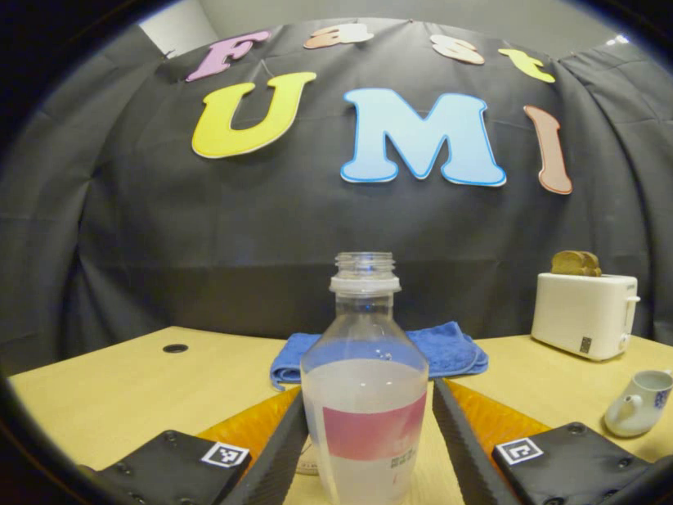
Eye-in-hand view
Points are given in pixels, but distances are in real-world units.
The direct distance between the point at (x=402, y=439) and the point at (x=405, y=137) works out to 63.0cm.
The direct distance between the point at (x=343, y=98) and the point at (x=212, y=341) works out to 76.2cm.
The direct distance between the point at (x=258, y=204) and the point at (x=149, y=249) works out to 37.2cm.
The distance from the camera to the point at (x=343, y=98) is 58.2cm.
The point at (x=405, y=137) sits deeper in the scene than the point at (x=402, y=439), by 45.8cm.
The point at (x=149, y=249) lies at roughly 60.7cm from the camera.
